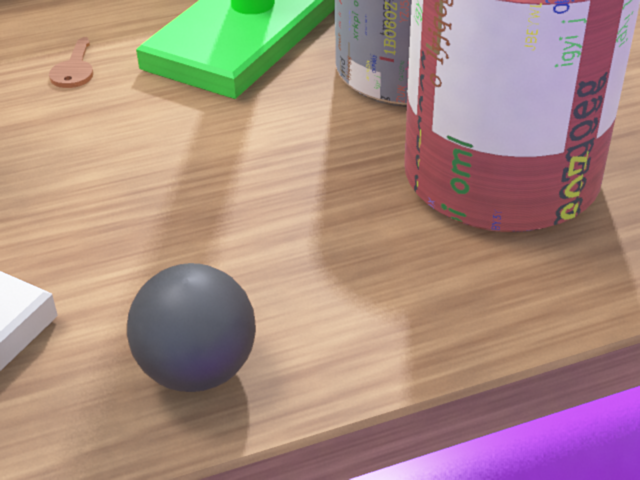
Question: Pixel (593, 50) to the key @ (73, 68), how far?
Answer: Around 26.2 centimetres

Question: Please report the distance between the lens and pixel (404, 83).
Answer: Around 46.0 centimetres

Question: From the camera, how far is the ball @ (191, 327)?
Answer: Around 31.8 centimetres

Question: From where this photo was taken, how far away is the key @ (73, 68)?
Answer: Around 49.8 centimetres

Question: closer to camera: pixel (100, 11) or pixel (593, 50)?
Answer: Pixel (593, 50)

Question: If I'm looking through this camera, how far away is pixel (527, 90)?
Answer: Around 35.4 centimetres

Question: Tell me the distance from the camera to pixel (374, 46).
Answer: Around 45.3 centimetres

Question: Work out how far pixel (176, 226) is from the camera's viewpoint.
Answer: Around 41.2 centimetres

